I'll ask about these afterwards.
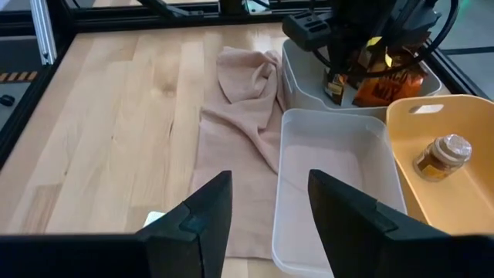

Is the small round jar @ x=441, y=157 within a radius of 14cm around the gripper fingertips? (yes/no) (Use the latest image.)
no
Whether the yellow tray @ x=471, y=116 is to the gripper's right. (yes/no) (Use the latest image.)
yes
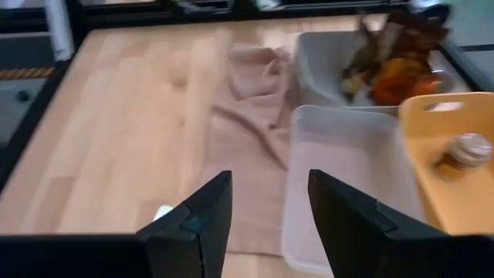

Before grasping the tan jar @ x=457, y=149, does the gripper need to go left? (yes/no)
no
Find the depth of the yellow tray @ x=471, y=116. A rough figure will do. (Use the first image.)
Its depth is about 33cm.
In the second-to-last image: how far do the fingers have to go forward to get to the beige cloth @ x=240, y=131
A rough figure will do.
26cm along the approach axis.
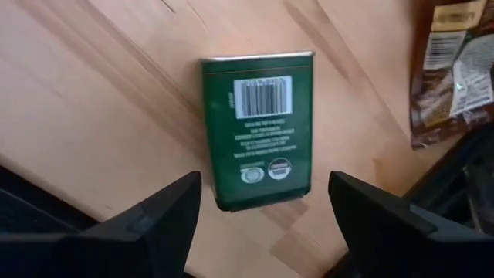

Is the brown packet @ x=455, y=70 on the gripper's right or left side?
From what I can see, right.
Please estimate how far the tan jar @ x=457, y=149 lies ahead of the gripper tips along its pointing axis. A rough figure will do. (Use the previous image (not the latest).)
Roughly 17cm.
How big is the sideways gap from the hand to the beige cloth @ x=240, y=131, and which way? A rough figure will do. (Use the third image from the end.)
About 2cm to the left.
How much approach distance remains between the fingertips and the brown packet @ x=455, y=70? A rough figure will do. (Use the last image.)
Approx. 8cm.
